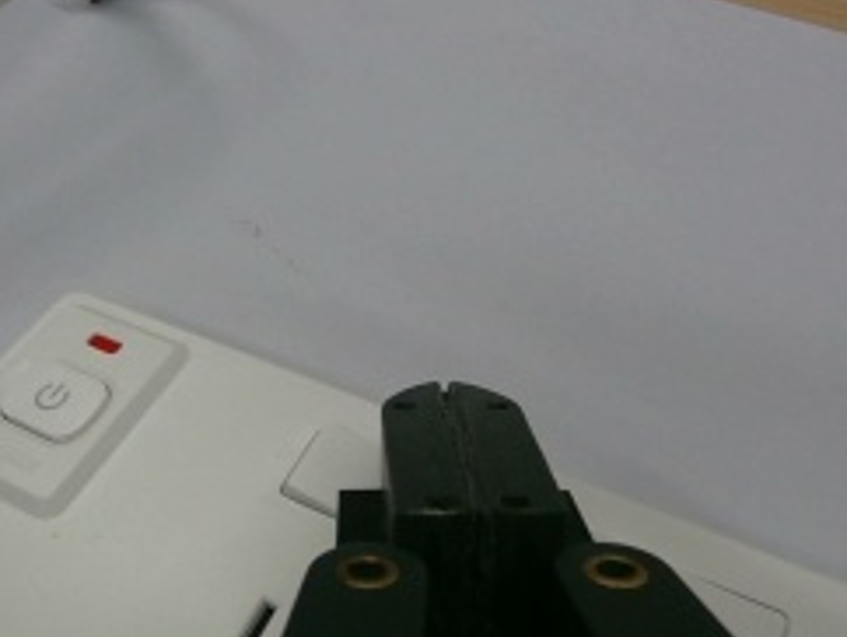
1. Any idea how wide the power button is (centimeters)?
1.3
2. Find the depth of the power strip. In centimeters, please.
11.3
